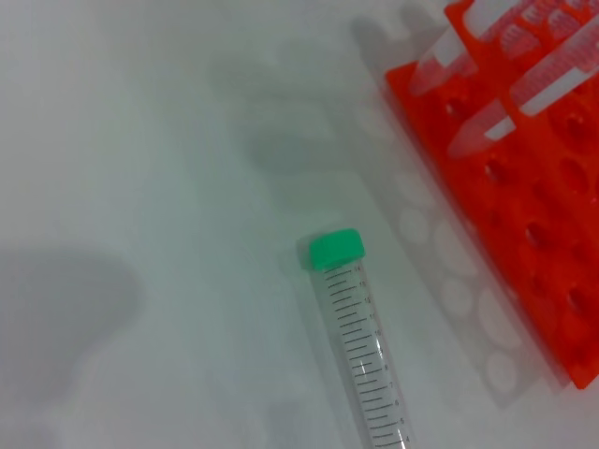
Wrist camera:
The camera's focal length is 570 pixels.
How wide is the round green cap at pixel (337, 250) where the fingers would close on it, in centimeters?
Somewhere near 1.2 centimeters.
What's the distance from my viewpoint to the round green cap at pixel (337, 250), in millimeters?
208 millimeters from the camera.
